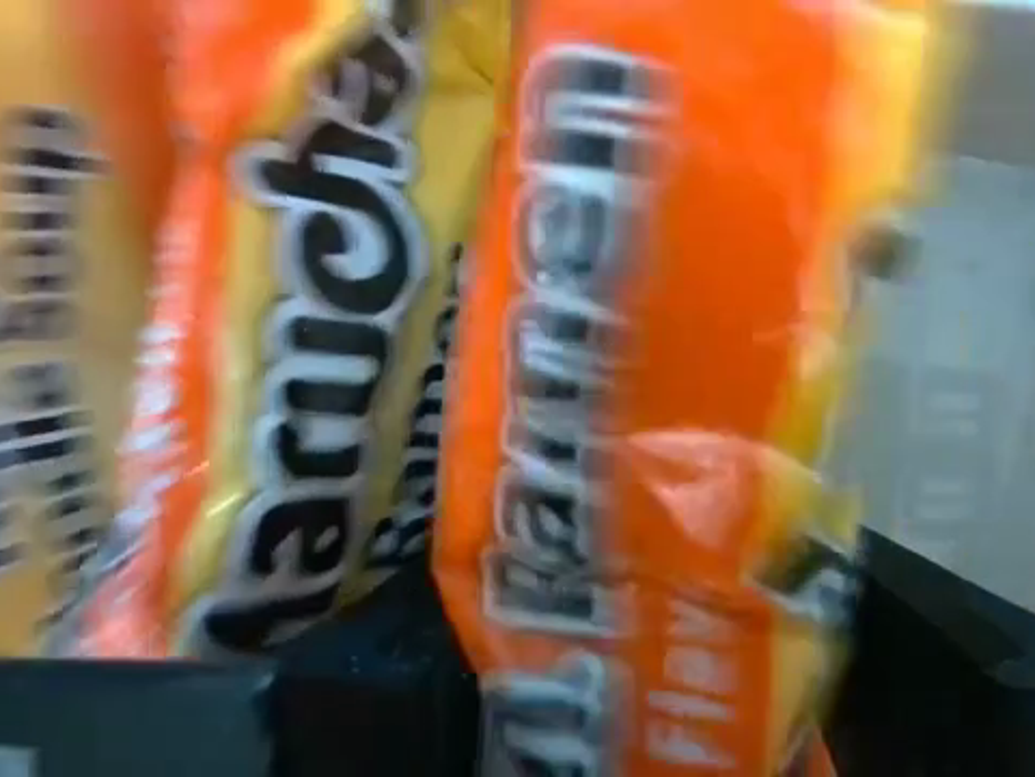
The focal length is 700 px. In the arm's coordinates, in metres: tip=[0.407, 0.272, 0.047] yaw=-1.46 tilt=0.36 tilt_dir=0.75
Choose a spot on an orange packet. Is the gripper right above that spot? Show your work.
Orange packet: pixel (643, 389)
Spot straight below the gripper: (650, 516)
Offset right in the image ≈ 0.006 m
Offset up in the image ≈ 0.023 m
Image right, in the arm's axes = (cos(yaw), sin(yaw)) = (cos(-1.46), sin(-1.46)) = (0.111, -0.994)
Image up, in the arm's axes = (-sin(yaw), cos(yaw)) = (0.994, 0.111)
Move = offset right * image right + offset up * image up = 0.006 * (0.111, -0.994) + 0.023 * (0.994, 0.111) = (0.024, -0.003) m
New position = tip + move = (0.407, 0.272) + (0.024, -0.003) = (0.431, 0.269) m
Length of the move = sqrt(0.024^2 + (-0.003)^2) = 0.024 m
Lined up (within 0.02 m)? 0.024 >= 0.02, so no
